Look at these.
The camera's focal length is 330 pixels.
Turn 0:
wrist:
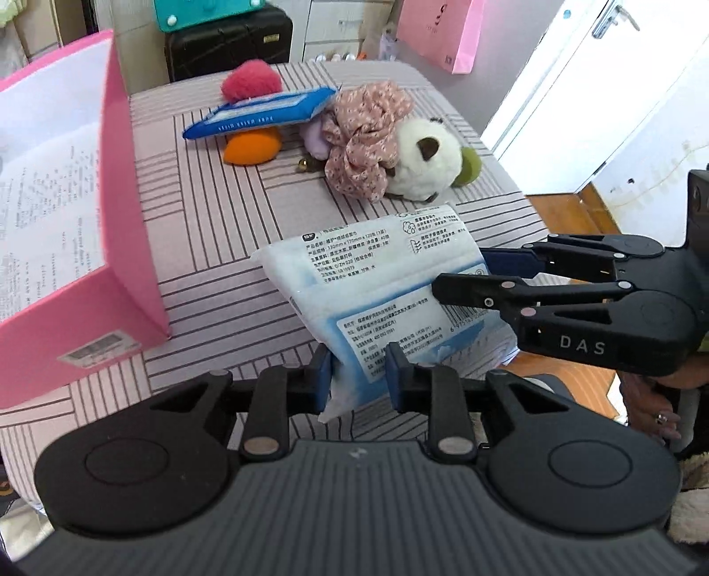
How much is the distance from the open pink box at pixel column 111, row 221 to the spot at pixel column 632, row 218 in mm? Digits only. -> 1906
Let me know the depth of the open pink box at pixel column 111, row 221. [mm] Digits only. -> 124
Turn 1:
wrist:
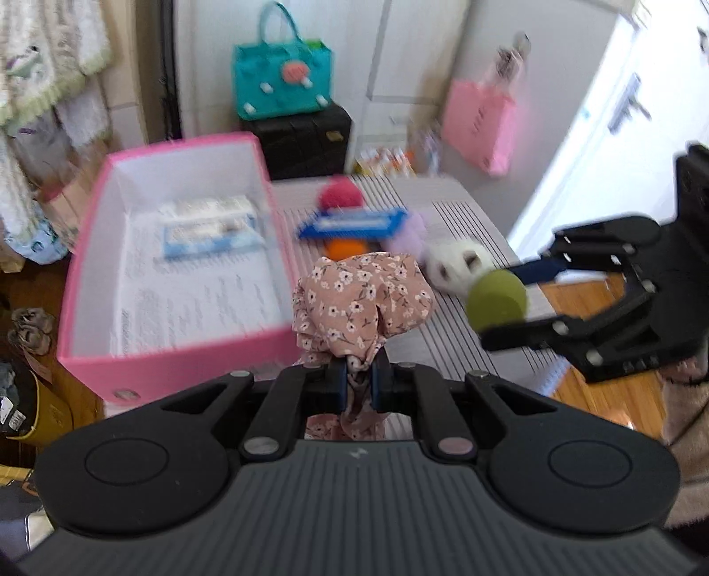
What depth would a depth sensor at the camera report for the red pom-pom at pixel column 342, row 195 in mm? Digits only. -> 457
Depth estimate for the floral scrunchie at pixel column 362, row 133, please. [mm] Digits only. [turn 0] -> 232
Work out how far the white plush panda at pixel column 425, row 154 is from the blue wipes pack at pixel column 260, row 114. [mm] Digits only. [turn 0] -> 134
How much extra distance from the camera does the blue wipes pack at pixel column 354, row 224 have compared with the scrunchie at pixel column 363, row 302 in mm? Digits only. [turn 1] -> 257
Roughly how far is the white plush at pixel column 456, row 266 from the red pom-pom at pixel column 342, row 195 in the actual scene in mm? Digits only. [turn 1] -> 190
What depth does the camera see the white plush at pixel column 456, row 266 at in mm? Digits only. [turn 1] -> 376
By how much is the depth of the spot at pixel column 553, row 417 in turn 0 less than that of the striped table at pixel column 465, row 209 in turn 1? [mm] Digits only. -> 488
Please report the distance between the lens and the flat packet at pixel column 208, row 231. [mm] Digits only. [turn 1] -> 382
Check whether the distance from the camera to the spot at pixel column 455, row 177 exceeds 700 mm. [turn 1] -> yes
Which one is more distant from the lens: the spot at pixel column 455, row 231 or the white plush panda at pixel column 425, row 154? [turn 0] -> white plush panda at pixel column 425, row 154
